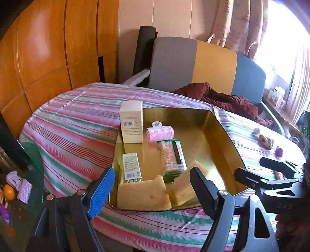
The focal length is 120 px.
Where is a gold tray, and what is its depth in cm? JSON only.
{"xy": [222, 134], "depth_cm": 28.8}
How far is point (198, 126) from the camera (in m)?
0.376
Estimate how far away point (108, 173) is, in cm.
10.3
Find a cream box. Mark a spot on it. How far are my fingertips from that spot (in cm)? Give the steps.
Where the fingertips would meet: at (152, 166), depth ~ 13.1 cm
Cream box: at (132, 121), depth ~ 26.6 cm
Ahead = object depth - fingertip depth = 26.6 - 13.1 = 13.5 cm
Right of the fingertips ~ -4.5 cm
Down from the fingertips ~ -6.6 cm
Straight-line distance = sqrt(ahead**2 + right**2 + down**2) = sqrt(13.5**2 + (-4.5)**2 + (-6.6)**2) = 15.7 cm
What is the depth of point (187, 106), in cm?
46.8
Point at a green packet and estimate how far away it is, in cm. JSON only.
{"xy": [132, 168], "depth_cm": 21.9}
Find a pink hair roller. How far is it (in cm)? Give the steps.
Pixel: (160, 133)
Opposite edges: (146, 133), (173, 128)
Apparent size = sqrt((173 - 146)**2 + (133 - 128)**2) = 27 px
True size ~ 7.0 cm
Distance from the camera = focal length * true size / apparent size = 120 * 7.0 / 27 = 31.1 cm
